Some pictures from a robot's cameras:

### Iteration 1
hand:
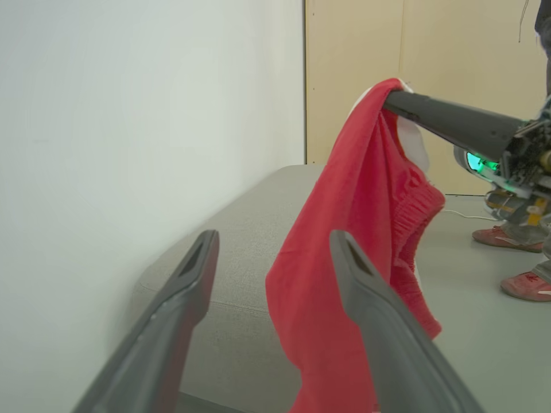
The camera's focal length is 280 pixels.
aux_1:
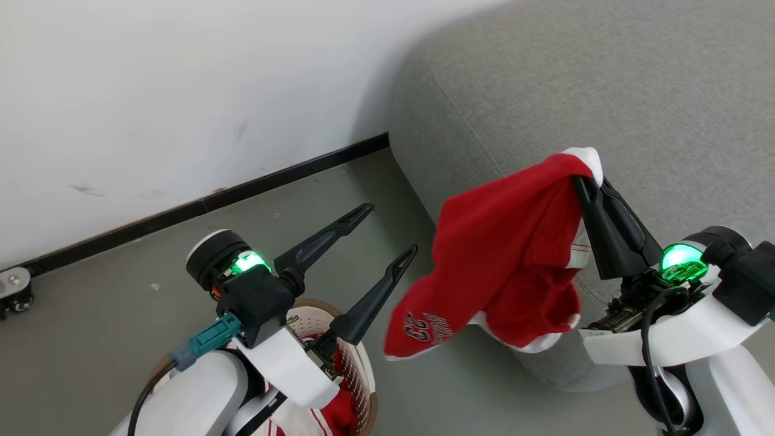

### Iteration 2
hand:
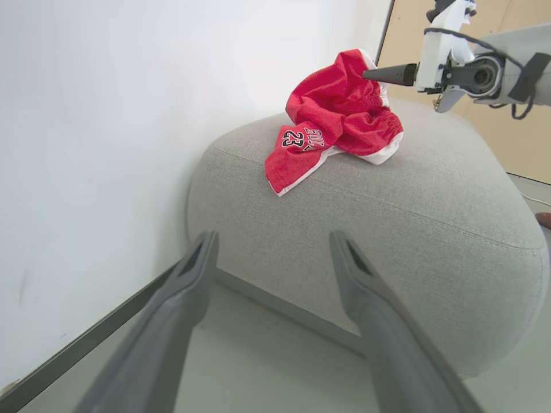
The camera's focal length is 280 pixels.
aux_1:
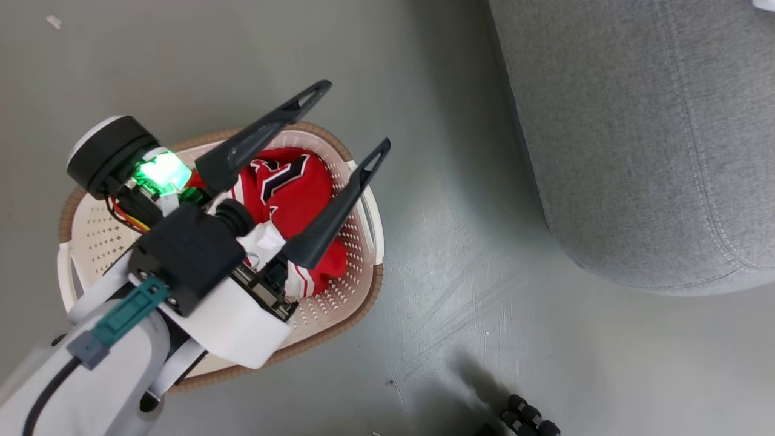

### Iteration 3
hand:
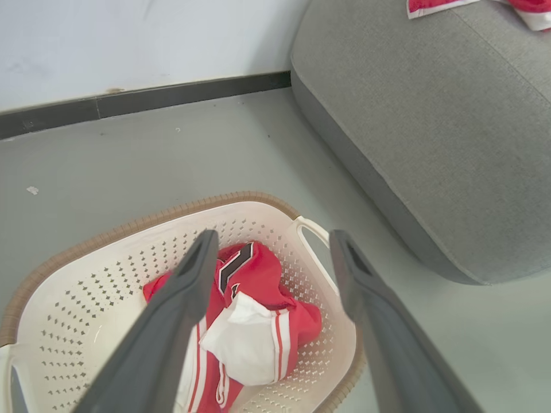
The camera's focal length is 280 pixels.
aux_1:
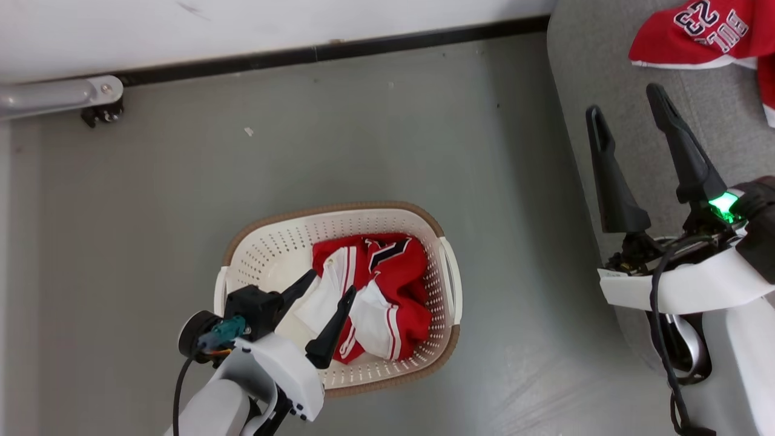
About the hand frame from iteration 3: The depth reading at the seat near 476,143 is 351 mm.
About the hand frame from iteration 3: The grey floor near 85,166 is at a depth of 448 mm.
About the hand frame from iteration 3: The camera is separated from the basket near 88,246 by 250 mm.
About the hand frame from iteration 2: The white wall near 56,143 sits 327 mm from the camera.
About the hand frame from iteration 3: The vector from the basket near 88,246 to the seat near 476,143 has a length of 452 mm.
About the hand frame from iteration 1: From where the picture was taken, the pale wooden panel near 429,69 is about 1446 mm away.
